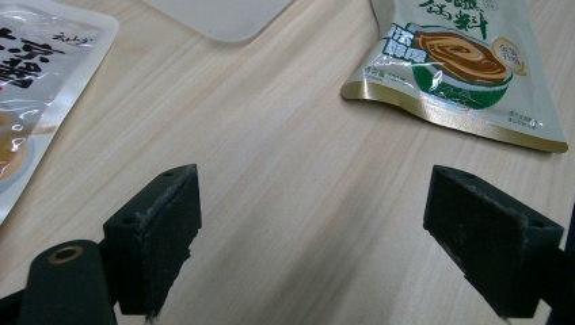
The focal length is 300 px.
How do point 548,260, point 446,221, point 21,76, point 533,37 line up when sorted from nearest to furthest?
point 548,260 → point 446,221 → point 21,76 → point 533,37

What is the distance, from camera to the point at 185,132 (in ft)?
0.488

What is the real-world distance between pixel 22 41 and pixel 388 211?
20.5 centimetres

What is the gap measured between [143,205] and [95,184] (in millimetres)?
82

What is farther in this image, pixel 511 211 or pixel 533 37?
pixel 533 37

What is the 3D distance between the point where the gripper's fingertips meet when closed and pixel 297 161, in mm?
35

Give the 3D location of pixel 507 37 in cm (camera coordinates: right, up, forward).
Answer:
(14.5, 8.3, 19.2)

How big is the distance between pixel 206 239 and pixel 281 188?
0.132 feet

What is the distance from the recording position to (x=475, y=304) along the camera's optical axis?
0.408 feet

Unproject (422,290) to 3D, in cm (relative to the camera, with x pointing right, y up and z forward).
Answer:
(5.8, -5.5, 12.5)

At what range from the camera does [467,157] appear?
157 mm

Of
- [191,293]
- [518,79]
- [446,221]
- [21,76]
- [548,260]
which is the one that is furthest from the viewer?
[518,79]

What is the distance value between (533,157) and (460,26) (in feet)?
0.301

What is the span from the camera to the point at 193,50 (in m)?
0.173

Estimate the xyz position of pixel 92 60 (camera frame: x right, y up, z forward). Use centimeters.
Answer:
(-10.7, 5.7, 16.1)

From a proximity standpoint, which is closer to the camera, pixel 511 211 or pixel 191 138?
pixel 511 211

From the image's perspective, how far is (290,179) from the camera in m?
0.142

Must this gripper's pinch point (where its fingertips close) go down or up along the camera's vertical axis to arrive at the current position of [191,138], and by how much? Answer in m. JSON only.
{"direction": "up", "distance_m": 0.019}

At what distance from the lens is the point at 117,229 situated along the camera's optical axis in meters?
0.062

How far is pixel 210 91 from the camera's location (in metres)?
0.161

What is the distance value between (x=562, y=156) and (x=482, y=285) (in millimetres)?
139

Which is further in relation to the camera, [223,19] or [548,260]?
[223,19]

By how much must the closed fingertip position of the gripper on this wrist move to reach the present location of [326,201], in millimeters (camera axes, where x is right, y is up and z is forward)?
(9, -11, 26)

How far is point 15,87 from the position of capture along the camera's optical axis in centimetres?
13.6

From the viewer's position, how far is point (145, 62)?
16.6cm

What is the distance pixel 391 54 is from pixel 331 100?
4.2cm

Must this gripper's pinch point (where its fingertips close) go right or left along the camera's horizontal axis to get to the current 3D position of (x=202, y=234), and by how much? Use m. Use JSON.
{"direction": "left", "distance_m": 0.046}
